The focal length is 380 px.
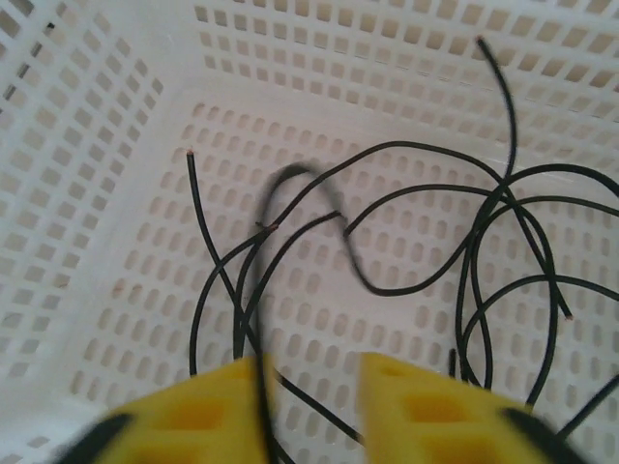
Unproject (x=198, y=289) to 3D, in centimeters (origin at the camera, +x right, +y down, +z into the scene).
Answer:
(-5.6, 2.9, 19.2)

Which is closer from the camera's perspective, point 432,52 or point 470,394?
point 470,394

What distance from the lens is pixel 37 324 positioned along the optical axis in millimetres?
171

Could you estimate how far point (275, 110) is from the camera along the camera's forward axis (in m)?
0.218

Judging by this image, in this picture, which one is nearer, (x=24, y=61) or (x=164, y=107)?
(x=24, y=61)

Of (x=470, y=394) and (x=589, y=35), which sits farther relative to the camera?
(x=589, y=35)

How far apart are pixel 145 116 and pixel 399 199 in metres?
0.144

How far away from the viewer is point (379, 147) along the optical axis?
8.27 inches

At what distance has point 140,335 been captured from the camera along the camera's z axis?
186mm

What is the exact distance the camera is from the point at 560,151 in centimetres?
19.7

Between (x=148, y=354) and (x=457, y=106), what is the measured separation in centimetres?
19.9

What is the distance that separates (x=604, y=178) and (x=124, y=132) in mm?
248

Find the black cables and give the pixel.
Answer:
(426, 193)

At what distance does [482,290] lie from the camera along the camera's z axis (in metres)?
0.190

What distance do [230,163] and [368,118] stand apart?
0.265 feet

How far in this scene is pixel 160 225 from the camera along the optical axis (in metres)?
0.202

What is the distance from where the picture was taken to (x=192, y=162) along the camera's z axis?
0.691ft

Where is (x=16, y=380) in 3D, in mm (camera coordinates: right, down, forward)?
(-130, 66, 167)
